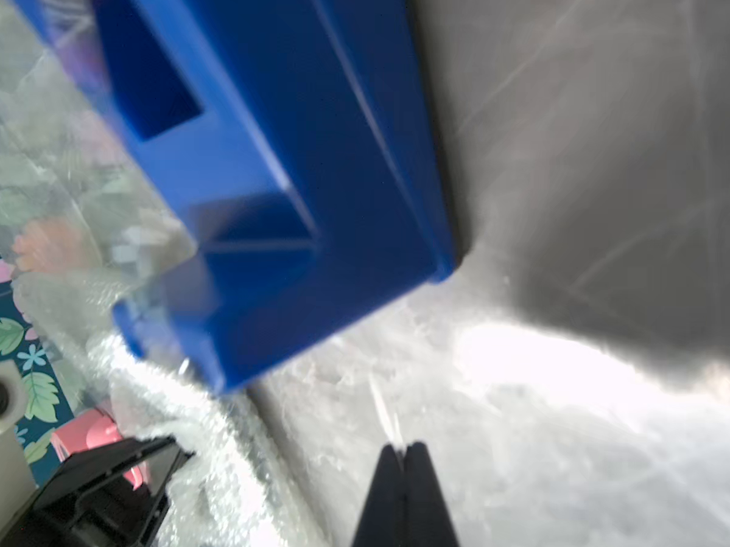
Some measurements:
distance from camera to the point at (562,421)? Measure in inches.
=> I'd estimate 5 inches.
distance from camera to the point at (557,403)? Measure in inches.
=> I'd estimate 4 inches.
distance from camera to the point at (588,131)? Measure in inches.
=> I'd estimate 3 inches.
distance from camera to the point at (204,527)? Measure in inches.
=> I'd estimate 11 inches.
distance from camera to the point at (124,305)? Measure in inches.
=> I'd estimate 4 inches.
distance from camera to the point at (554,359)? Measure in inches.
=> I'd estimate 4 inches.
